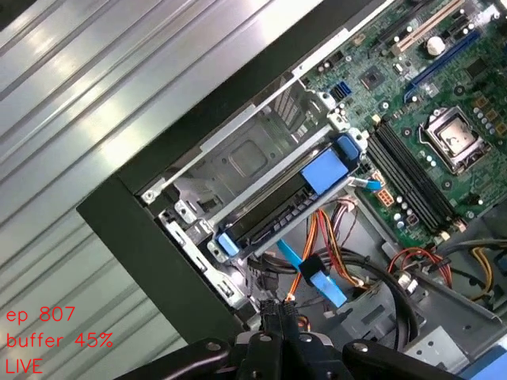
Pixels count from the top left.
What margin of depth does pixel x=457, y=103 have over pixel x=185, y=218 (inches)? 5.3 inches
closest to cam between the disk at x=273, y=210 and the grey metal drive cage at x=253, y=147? The disk
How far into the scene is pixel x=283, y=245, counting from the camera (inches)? 10.7 inches
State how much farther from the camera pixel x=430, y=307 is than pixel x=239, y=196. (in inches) 2.7 inches
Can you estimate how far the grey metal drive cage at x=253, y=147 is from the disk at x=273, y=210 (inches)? 6.5 inches
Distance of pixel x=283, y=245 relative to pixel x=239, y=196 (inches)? 2.9 inches
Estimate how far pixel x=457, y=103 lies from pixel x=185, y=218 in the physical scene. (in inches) 13.1 inches
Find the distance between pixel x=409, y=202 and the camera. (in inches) 13.9 inches
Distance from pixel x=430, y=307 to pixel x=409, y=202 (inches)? 4.6 inches
